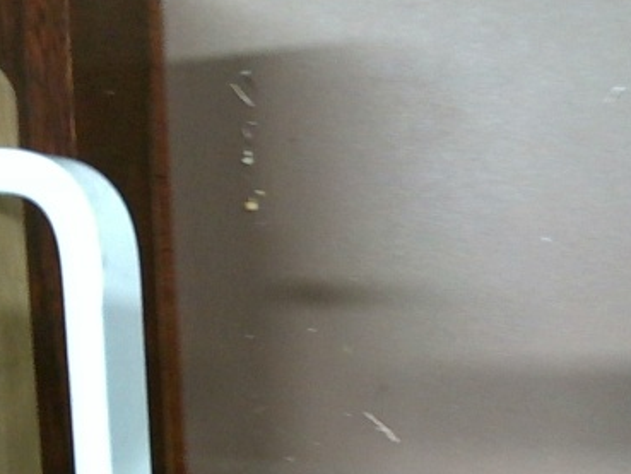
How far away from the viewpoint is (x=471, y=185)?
24.4 cm

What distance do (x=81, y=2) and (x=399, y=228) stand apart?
0.135 metres

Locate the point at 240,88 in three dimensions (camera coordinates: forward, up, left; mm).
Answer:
(274, 58, 29)

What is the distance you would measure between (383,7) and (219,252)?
11.5 centimetres

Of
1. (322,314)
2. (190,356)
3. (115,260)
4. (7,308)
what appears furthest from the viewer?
(190,356)

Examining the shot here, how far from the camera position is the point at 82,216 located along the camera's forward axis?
0.114 m

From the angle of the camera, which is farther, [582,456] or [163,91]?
[163,91]

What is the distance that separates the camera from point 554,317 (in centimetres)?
23.4

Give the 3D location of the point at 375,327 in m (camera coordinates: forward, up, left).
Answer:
(0.257, -0.036, -0.024)

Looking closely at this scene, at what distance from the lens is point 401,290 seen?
0.253 m

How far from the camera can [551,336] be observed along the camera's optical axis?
23.4 cm

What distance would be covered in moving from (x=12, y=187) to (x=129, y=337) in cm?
3.4

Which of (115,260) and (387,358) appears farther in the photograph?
(387,358)

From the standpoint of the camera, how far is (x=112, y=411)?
113mm

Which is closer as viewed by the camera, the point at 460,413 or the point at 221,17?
the point at 460,413

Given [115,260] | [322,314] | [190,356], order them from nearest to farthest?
[115,260]
[322,314]
[190,356]

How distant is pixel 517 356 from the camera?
239mm

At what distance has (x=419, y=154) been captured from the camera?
0.821 feet

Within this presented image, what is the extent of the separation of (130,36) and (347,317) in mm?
135

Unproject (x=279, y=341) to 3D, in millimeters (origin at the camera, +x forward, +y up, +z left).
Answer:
(270, -43, 14)

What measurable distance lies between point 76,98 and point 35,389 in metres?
0.122

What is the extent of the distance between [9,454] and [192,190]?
0.516 feet

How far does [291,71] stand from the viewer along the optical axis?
267 millimetres
